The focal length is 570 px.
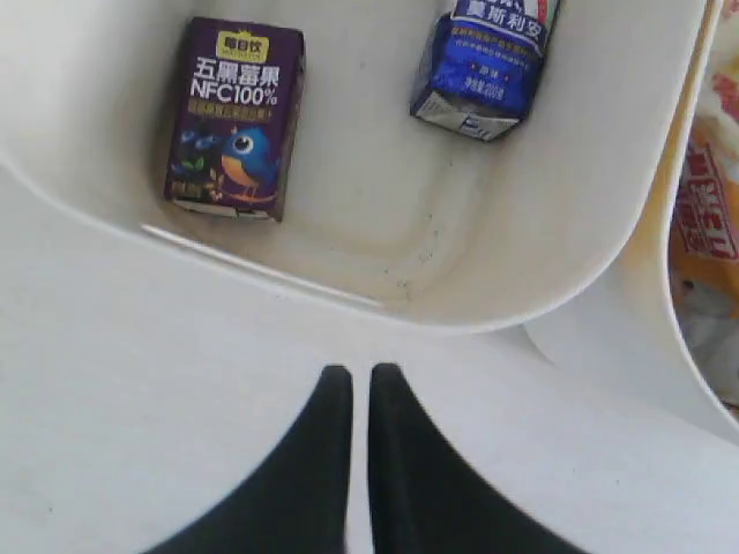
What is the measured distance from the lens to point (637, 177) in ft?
0.466

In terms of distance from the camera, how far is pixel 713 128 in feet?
0.564

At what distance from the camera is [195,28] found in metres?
0.244

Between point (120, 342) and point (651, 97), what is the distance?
0.772 ft

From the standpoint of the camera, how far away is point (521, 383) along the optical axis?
27.7cm

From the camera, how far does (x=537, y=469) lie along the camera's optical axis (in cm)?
27.3

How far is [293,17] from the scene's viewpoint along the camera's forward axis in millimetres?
283

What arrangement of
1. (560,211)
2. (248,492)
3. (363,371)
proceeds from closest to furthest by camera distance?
(248,492)
(560,211)
(363,371)

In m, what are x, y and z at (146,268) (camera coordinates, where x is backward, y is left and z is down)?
(-0.269, 0.104, 0.007)

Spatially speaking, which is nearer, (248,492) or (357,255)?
(248,492)

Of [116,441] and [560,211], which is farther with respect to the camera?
[116,441]

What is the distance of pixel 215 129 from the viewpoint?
24.0 cm

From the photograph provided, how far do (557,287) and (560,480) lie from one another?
171 millimetres

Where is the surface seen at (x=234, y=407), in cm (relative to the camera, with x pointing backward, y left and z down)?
(-26.6, 6.2, 7.2)

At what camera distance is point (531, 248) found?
188 millimetres

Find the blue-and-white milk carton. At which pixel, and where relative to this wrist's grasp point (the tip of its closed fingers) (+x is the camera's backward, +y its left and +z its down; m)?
(485, 64), offset (-0.120, -0.050, -0.111)

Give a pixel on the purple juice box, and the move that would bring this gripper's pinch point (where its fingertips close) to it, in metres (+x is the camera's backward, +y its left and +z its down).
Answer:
(234, 119), offset (-0.121, 0.055, -0.088)

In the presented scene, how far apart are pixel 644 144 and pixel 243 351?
19.3cm

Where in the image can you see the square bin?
(381, 307)
